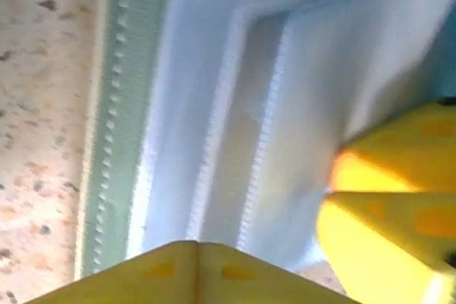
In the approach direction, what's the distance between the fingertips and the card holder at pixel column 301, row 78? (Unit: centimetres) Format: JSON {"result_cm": 4.3}
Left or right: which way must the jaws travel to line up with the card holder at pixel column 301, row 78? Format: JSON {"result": "right"}
